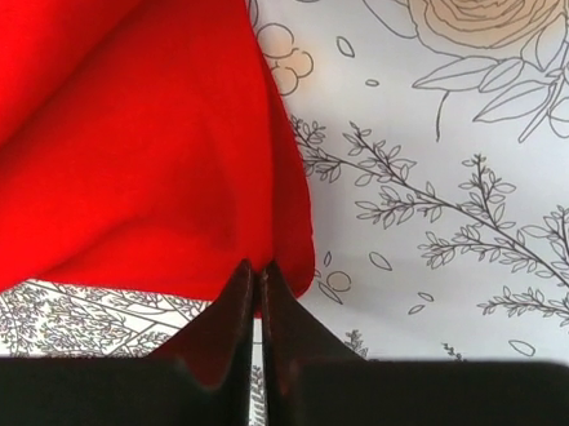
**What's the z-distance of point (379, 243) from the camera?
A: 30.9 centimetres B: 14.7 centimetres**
B

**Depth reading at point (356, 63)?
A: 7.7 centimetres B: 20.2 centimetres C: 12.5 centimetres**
C

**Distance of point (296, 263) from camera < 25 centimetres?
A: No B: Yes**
B

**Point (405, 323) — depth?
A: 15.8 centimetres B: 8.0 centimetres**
A

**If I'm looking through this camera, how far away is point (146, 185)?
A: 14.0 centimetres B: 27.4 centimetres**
A

